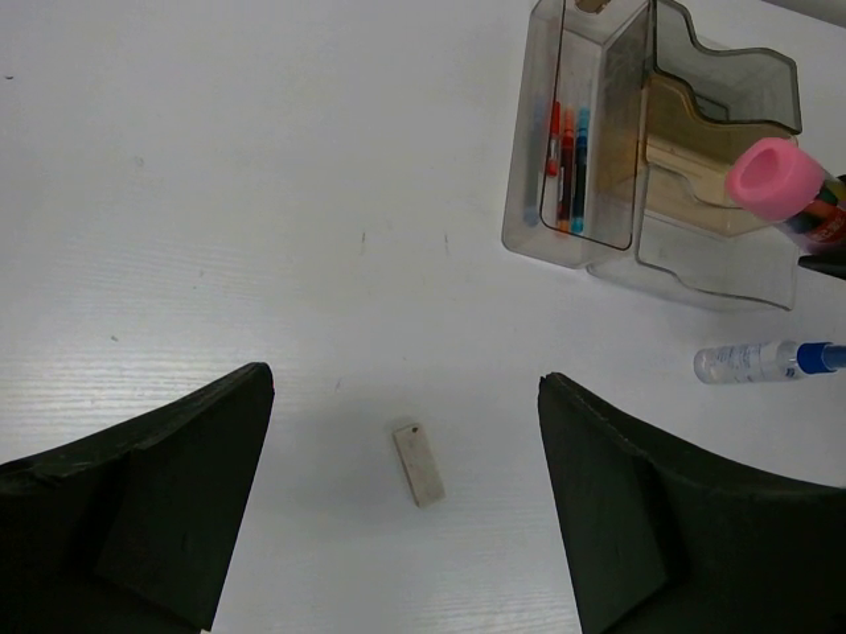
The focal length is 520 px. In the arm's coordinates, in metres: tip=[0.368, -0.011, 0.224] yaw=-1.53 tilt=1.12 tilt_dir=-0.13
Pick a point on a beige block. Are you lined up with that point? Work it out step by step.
Beige block: pixel (419, 464)
Going straight down, the gripper lands at: (310, 407)
Gap right in the picture ≈ 0.075 m
Gap up in the picture ≈ -0.037 m
Picture right, in the arm's axes = (cos(yaw), sin(yaw)) = (cos(-1.53), sin(-1.53)) = (0.041, -0.999)
Picture up, in the arm's axes = (-sin(yaw), cos(yaw)) = (0.999, 0.041)
Move = gap right * picture right + gap up * picture up = 0.075 * (0.041, -0.999) + (-0.037) * (0.999, 0.041) = (-0.034, -0.076) m
New position = tip + move = (0.368, -0.011) + (-0.034, -0.076) = (0.334, -0.087) m
Distance to move = sqrt((-0.034)^2 + (-0.076)^2) = 0.083 m
Lined up (within 0.02 m)? 0.083 >= 0.02, so no
